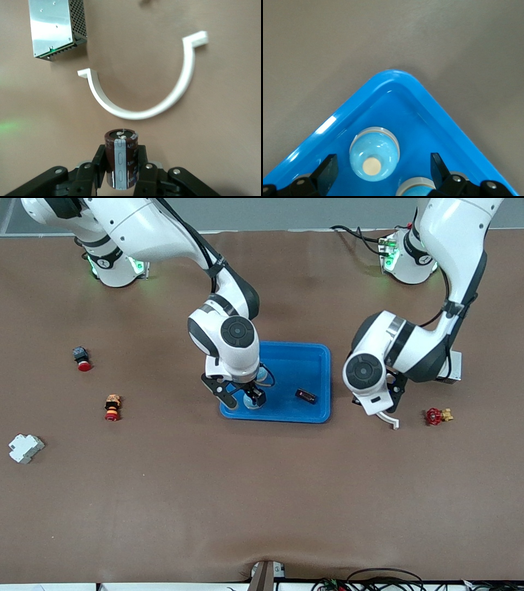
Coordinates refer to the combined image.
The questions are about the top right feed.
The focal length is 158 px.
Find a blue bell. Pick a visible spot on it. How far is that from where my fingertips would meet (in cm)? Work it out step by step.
Where the fingertips would meet: at (383, 156), depth: about 16.4 cm
Blue bell: at (374, 153), depth: about 17.7 cm
Forward = object depth - fingertip depth = 17.7 - 16.4 = 1.3 cm
Right of the fingertips: about -1.1 cm
Down from the fingertips: about 0.2 cm
Total distance = sqrt(forward^2 + right^2 + down^2) = sqrt(1.3^2 + (-1.1)^2 + 0.2^2) = 1.7 cm
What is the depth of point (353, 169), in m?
0.186
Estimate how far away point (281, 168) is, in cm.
18.0
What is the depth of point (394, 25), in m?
0.203
